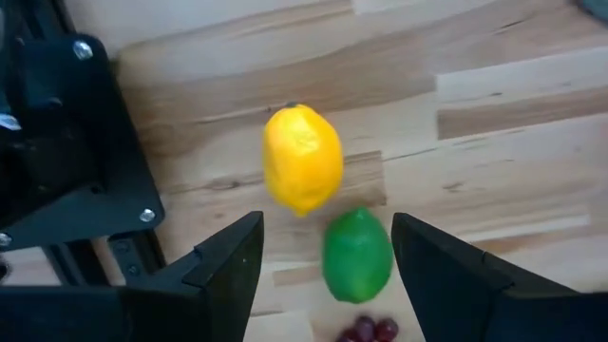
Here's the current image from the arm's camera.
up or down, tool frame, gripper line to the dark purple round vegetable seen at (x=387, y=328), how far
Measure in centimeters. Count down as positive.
+15.7
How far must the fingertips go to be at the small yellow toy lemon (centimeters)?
7.3
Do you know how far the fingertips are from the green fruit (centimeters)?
9.8
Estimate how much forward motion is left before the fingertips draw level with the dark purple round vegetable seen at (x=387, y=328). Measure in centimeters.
10.3
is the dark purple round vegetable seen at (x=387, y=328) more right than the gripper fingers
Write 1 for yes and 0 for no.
1
